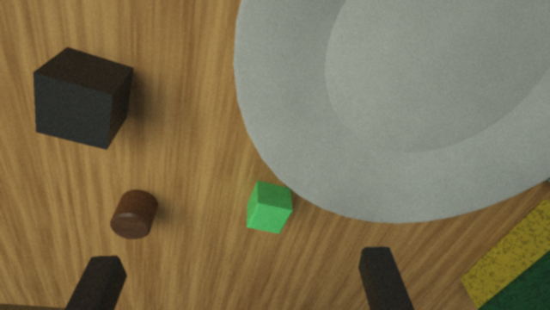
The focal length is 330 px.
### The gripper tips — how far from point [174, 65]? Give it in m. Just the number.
0.107

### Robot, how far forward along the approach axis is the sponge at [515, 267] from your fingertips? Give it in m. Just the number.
0.075

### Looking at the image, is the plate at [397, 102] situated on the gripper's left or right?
right

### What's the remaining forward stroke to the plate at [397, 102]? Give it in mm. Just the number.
90

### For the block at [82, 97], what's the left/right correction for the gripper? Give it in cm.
left 7.2

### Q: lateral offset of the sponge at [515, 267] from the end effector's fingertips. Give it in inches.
right 7.9

